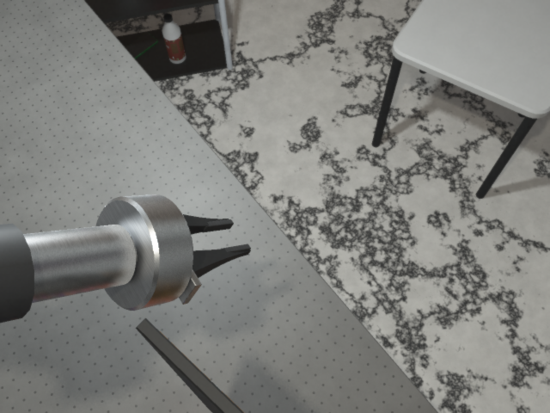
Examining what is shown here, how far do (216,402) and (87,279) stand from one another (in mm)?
115

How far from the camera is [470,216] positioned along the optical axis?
1753mm

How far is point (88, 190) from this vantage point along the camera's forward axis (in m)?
0.894

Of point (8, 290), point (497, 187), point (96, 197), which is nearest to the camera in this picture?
point (8, 290)

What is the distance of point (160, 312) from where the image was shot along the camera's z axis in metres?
0.798

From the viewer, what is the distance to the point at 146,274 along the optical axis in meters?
0.367

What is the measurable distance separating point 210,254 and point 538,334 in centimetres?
144.4

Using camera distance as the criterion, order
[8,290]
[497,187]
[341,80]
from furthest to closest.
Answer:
[341,80] > [497,187] > [8,290]

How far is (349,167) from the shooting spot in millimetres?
1844

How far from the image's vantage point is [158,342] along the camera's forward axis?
12.35 inches

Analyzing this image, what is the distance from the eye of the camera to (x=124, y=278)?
0.368m

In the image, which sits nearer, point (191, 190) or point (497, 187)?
point (191, 190)

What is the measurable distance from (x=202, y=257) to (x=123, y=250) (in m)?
0.070

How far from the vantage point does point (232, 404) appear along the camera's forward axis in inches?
11.72

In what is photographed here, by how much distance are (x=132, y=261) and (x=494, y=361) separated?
1.432 m

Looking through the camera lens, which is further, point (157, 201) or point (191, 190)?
point (191, 190)

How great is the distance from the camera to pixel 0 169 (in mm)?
914

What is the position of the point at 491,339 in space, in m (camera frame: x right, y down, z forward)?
(0.619, 0.380, 1.573)

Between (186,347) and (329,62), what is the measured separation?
151.5cm

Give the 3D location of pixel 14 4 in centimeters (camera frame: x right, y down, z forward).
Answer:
(-51.8, -40.0, 109.2)

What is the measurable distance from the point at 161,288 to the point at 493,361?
1414 millimetres

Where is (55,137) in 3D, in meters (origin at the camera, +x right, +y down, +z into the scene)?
(-0.377, -0.119, 0.943)
